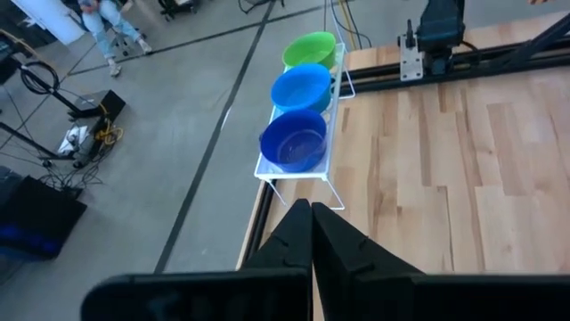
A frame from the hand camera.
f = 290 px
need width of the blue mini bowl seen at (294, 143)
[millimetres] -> 114 millimeters
